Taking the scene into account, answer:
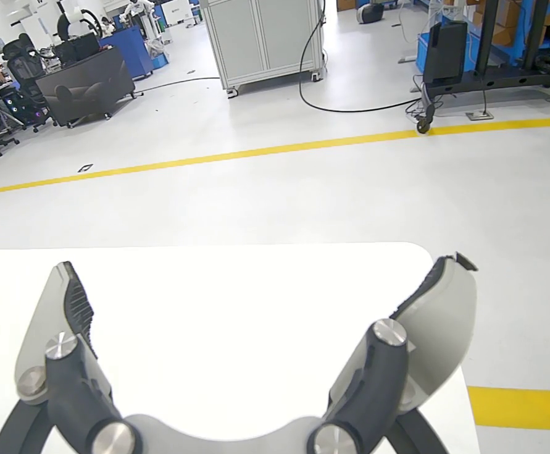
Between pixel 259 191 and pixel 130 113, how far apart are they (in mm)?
2530

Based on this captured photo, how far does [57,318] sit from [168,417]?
0.28 meters

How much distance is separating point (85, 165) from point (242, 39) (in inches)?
70.71

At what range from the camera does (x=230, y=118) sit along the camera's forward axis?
2637 mm

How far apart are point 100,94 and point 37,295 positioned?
3.09 metres

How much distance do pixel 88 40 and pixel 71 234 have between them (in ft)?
7.22

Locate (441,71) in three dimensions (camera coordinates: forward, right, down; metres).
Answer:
(1.873, 1.006, -0.938)

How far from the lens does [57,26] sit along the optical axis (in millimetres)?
2499

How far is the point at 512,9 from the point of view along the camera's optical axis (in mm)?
1943

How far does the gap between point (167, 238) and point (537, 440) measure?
1546 mm

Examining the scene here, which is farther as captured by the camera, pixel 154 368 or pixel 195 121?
pixel 195 121

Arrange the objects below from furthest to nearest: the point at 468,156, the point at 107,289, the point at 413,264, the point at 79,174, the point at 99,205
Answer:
the point at 79,174 > the point at 99,205 > the point at 468,156 > the point at 107,289 > the point at 413,264

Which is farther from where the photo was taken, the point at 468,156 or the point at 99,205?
the point at 99,205

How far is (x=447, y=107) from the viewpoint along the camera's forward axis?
209.1cm

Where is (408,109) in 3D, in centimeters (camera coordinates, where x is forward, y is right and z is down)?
(219.3, 94.3, -82.5)

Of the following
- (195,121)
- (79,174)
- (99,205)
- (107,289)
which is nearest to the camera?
(107,289)

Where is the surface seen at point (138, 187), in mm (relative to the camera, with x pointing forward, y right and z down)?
(2006, -969, -279)

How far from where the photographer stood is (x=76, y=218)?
1.82 metres

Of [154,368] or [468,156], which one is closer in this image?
[154,368]

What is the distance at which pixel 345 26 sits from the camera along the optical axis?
187.31 inches

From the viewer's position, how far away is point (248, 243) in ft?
4.59

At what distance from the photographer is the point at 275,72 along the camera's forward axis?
9.244ft

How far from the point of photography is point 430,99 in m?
1.87
